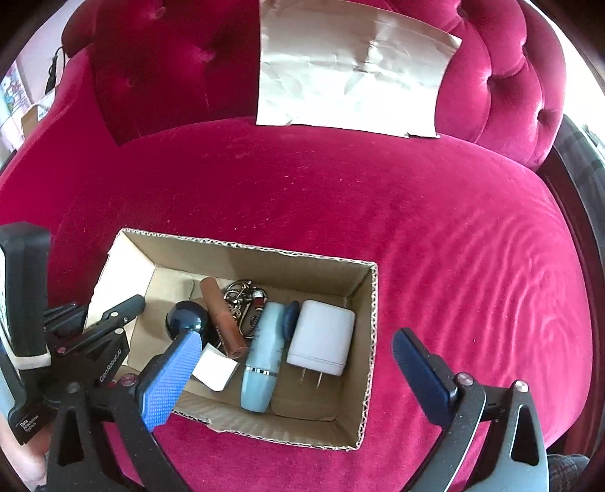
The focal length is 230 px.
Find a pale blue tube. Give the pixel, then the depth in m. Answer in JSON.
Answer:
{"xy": [262, 355], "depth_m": 0.159}

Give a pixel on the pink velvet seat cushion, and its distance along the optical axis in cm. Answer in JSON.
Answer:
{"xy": [454, 265], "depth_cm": 21.4}

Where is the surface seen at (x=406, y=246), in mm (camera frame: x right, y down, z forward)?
(112, -16, 224)

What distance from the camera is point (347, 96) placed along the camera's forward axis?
299mm

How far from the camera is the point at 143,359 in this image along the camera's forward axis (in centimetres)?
17.0

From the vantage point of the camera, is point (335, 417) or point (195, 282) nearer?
point (335, 417)

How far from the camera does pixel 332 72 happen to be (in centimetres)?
27.5

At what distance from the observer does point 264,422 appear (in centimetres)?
13.0

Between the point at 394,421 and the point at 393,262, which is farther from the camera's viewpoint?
the point at 393,262

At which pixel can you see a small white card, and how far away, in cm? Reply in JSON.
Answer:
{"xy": [213, 369], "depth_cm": 15.1}

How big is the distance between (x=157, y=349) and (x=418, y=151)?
1.372 ft

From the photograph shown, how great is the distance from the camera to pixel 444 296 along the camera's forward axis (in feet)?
0.66

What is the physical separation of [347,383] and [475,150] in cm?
45.8

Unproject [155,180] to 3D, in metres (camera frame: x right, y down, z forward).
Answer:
(-0.211, -0.119, 0.274)

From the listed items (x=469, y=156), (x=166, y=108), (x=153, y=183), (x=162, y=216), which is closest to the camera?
(x=162, y=216)

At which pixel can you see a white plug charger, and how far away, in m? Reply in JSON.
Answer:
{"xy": [320, 339], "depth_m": 0.159}

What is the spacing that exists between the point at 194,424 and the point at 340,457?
13.0 centimetres

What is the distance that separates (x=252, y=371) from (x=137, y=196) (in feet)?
0.94

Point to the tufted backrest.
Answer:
[159,68]

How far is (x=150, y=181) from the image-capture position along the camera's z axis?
27.4 centimetres

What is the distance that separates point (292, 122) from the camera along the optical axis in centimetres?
31.3

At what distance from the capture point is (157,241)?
6.40 inches
